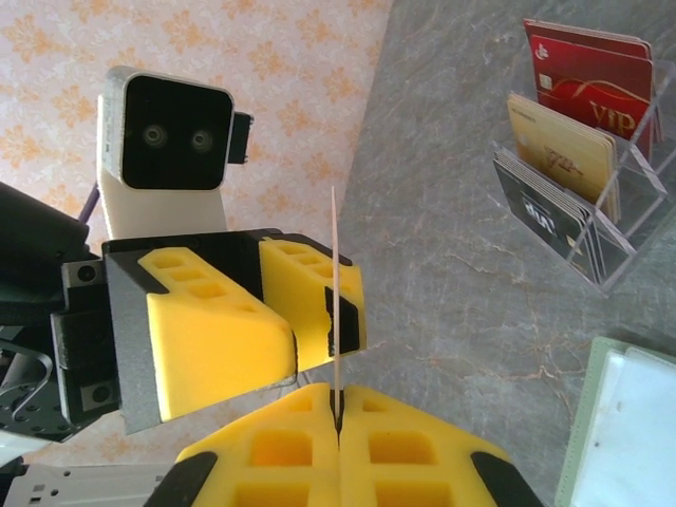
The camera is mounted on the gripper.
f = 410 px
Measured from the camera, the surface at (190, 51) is 60.1 cm away.
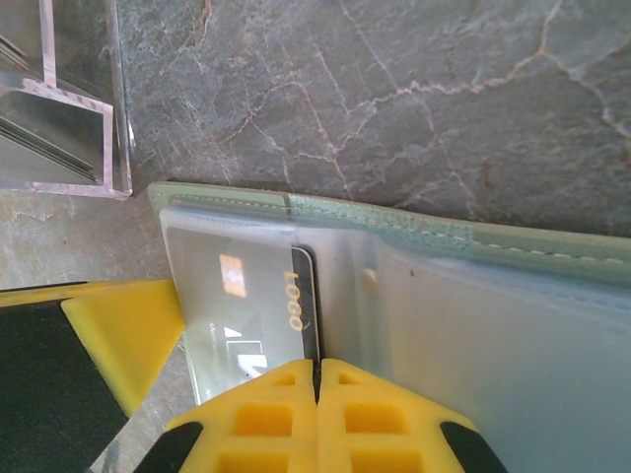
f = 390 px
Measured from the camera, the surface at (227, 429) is 6.3 cm away.
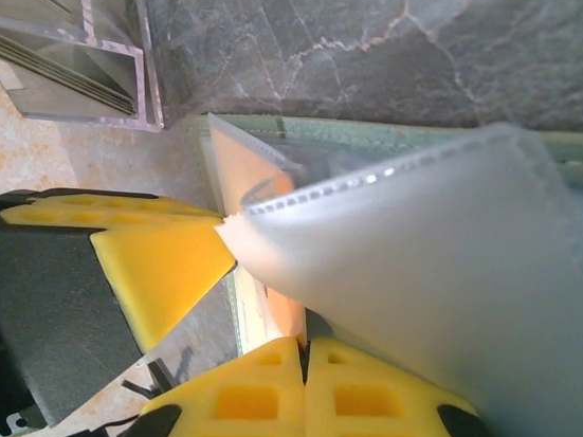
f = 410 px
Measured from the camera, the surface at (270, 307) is 11.0 cm away.
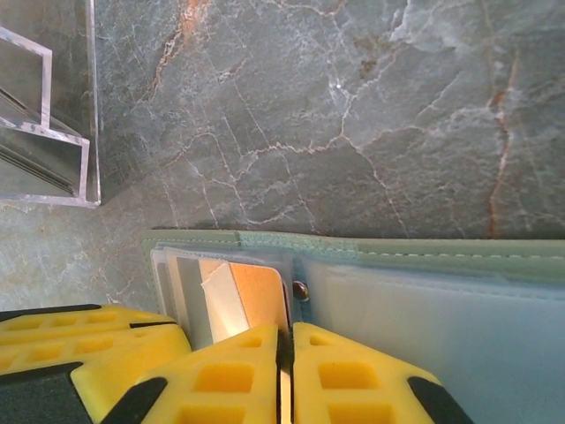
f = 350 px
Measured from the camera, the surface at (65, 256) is 20.6 cm away.
